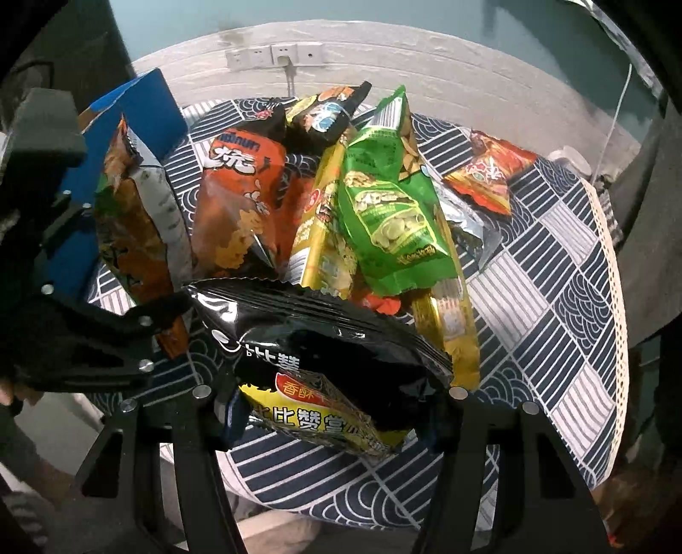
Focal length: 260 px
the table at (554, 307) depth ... 0.187 metres
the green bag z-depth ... 0.127 metres
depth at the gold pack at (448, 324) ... 0.156 metres
